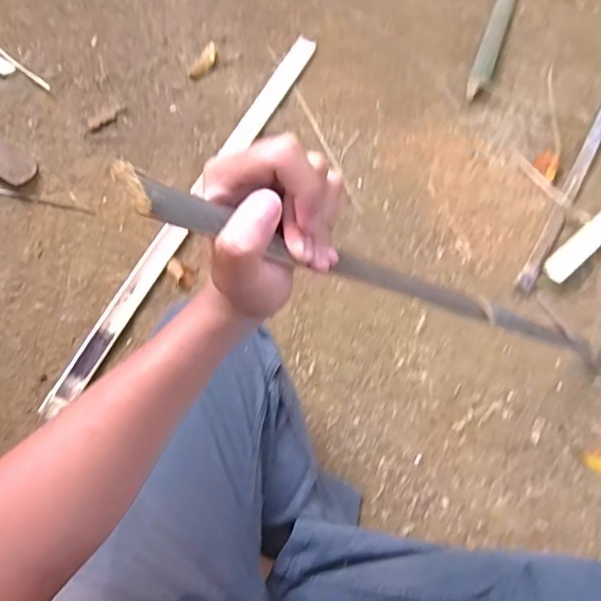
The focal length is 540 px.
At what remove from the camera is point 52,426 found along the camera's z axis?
33.7 centimetres

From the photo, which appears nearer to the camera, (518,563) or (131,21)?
(518,563)

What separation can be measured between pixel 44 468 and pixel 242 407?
0.286 meters

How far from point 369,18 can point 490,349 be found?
0.776m

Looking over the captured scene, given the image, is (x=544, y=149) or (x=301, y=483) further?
(x=544, y=149)

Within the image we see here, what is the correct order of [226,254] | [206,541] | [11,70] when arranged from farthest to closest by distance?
[11,70]
[206,541]
[226,254]

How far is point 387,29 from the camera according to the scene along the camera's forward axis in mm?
1219

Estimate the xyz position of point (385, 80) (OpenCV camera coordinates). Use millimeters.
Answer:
(165, -443, 1147)

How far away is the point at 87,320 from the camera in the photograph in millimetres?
837

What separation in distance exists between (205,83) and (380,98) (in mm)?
355

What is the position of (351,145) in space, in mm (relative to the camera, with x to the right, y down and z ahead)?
(91, -295, 1071)

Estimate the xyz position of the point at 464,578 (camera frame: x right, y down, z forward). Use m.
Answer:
(0.164, 0.287, 0.589)

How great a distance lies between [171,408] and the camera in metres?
0.346

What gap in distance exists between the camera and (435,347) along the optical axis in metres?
0.907

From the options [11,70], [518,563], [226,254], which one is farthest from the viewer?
[11,70]

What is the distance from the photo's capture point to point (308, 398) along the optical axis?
2.735ft

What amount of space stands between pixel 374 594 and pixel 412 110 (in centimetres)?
87.1

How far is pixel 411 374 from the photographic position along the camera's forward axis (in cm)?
88.2

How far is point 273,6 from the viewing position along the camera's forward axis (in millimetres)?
1209

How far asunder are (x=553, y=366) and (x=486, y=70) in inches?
23.77

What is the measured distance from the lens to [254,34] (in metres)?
1.164

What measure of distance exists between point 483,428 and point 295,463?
1.143 ft

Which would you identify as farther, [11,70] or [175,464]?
[11,70]
